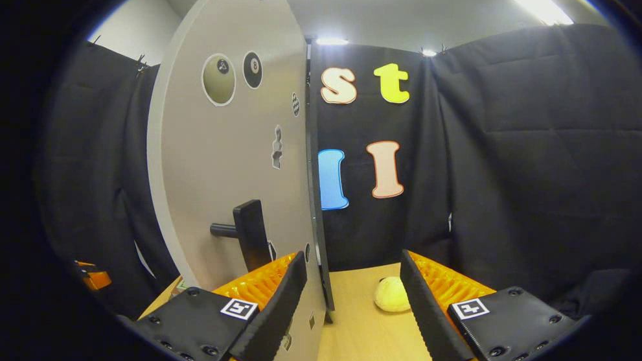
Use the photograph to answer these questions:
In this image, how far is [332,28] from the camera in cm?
86.3

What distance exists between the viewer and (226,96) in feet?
0.50

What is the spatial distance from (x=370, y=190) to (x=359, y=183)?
0.06 meters

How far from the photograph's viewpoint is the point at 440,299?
74 mm

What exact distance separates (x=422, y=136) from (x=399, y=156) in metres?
0.17

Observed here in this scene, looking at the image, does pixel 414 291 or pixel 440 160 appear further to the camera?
pixel 440 160

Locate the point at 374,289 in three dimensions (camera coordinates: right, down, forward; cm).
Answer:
(18.2, 47.3, 66.7)

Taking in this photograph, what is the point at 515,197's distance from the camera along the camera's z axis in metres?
0.54

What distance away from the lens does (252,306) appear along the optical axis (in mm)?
73

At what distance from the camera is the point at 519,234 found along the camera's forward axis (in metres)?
0.51

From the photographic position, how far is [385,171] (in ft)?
2.90

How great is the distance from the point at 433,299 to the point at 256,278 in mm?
100

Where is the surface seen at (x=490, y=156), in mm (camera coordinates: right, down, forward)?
(699, -105, 642)

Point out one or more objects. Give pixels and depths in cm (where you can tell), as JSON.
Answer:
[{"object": "yellow soft ball", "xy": [390, 295], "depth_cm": 49.9}, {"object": "door", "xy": [229, 159]}, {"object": "table", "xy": [358, 333]}]

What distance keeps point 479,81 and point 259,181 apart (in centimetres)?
101.9

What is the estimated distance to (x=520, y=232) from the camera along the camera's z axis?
51.1cm

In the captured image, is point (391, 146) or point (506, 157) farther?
point (391, 146)

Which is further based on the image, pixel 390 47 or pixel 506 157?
pixel 390 47
